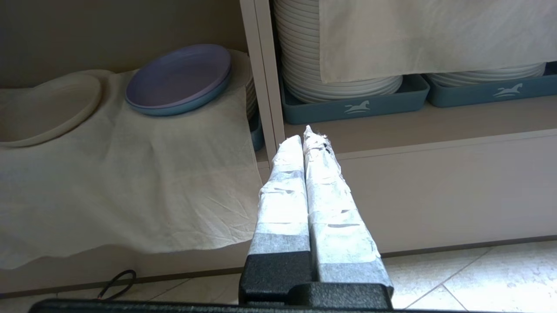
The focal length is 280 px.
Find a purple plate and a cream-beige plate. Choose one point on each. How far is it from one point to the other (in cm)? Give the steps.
Purple plate: at (186, 73), depth ≈ 52.3 cm
Cream-beige plate: at (43, 113), depth ≈ 51.5 cm
Offset in the image plane ≈ 27.5 cm
Depth offset = 52.3 - 51.5 = 0.8 cm
Straight-line distance = sqrt(offset in the image plane^2 + depth offset^2) = sqrt(27.5^2 + 0.8^2) = 27.5 cm
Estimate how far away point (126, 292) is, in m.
0.72
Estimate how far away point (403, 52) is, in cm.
43.3
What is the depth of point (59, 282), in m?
0.69
